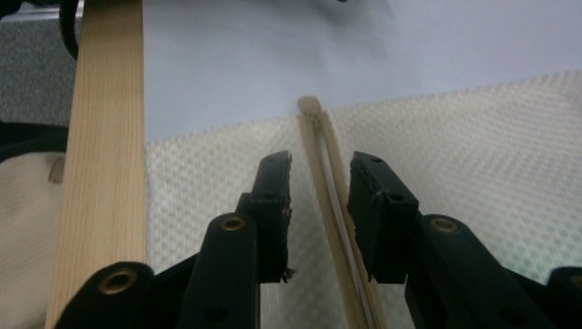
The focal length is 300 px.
[request] Please estimate how far the spot at x=320, y=137 lies from pixel x=297, y=43. Reply in plain English.
[reply] The spot at x=320, y=137 and pixel x=297, y=43 sit about 6.8 centimeters from each other.
[request] Which of these two is further from the camera: pixel x=492, y=147, pixel x=39, y=30? Reply in plain English.
[reply] Comparing pixel x=39, y=30 and pixel x=492, y=147, the more distant object is pixel x=39, y=30.
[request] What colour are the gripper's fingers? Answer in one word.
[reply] Black
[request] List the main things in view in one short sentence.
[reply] There is a black gripper, a long thin beige item, a textured white cloth, a smooth pale surface and a light wooden strip.
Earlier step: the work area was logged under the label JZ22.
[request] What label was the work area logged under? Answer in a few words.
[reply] JZ22
[request] how far away is pixel x=492, y=147 from pixel x=39, y=30
Reply in plain English.
[reply] Pixel x=492, y=147 lies at a distance from pixel x=39, y=30 of about 129.9 centimeters.
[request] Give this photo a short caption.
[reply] Gripper over a textured white cloth
[request] Can you tell how far the spot at x=320, y=137 is from the camera? Reply in plain English.
[reply] From the lens, the spot at x=320, y=137 is about 15.1 centimeters away.
